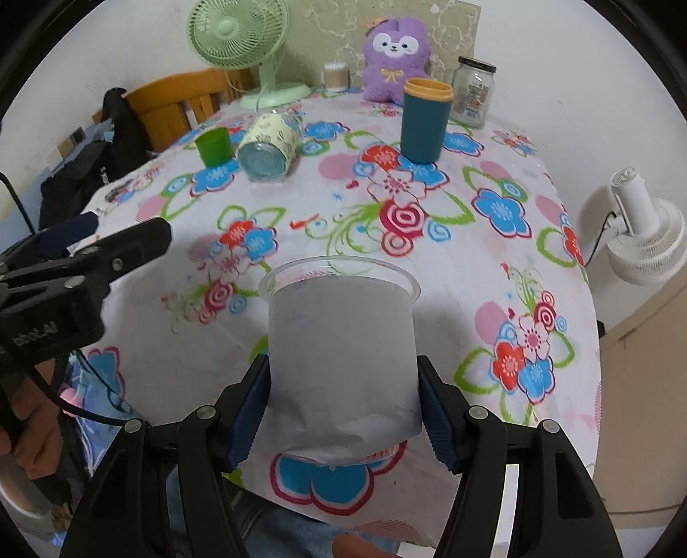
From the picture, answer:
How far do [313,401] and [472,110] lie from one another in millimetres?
522

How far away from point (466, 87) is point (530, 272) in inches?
14.55

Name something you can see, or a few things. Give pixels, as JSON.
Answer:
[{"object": "clear paper-wrapped cup", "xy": [343, 343]}]

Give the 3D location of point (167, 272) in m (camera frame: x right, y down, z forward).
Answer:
(-0.174, -0.020, 0.223)

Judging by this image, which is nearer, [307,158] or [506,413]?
[506,413]

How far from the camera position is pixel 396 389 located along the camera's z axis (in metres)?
0.088

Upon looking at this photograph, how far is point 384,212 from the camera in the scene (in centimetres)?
25.2

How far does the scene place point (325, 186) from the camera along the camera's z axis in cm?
27.9

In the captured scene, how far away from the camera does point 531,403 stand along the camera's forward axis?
0.493ft

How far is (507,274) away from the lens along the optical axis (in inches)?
8.34

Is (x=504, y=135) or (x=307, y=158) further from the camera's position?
(x=504, y=135)

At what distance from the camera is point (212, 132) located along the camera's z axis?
31.1 cm

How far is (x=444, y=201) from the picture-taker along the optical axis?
0.263 meters

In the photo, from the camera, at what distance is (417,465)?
0.451 ft

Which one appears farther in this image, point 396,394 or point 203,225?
point 203,225

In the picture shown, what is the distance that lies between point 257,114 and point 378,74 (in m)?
0.258

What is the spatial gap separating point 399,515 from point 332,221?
249 mm

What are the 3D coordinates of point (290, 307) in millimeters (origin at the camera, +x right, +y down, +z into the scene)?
(-19, 6, 97)
